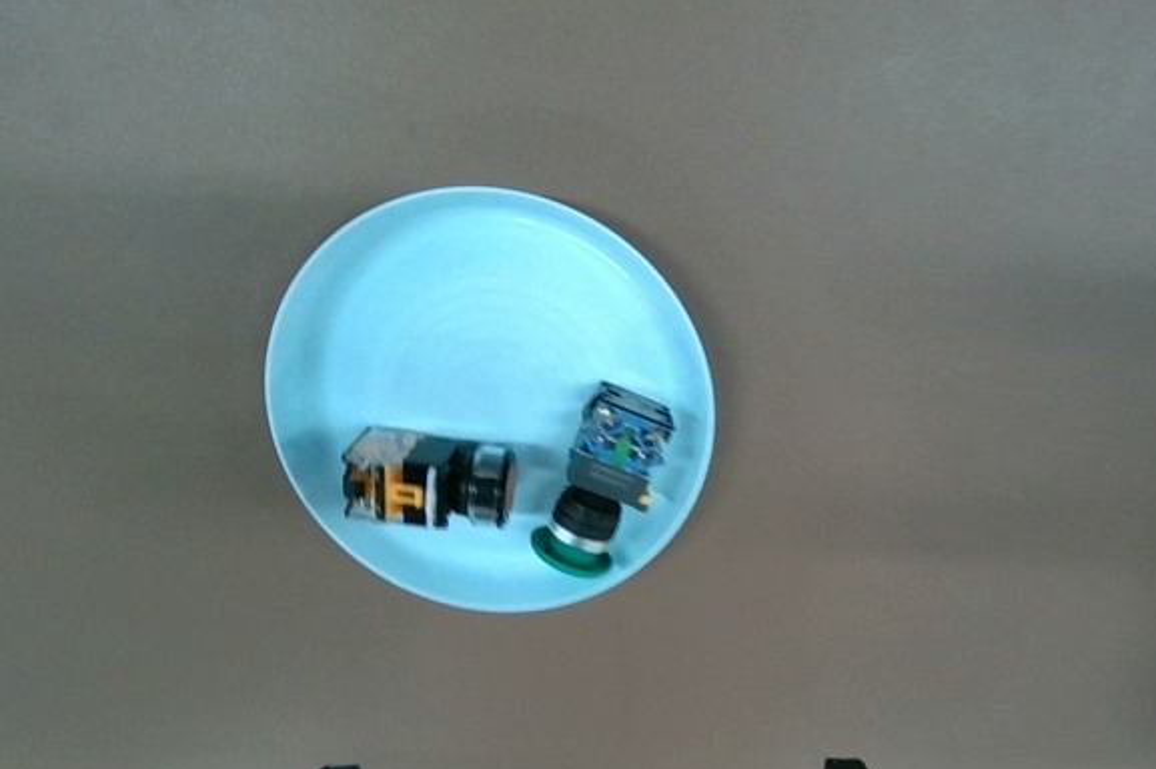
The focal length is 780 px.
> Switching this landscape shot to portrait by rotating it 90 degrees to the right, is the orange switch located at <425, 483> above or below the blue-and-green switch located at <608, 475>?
above
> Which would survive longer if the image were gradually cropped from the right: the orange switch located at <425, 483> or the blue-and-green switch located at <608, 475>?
the orange switch
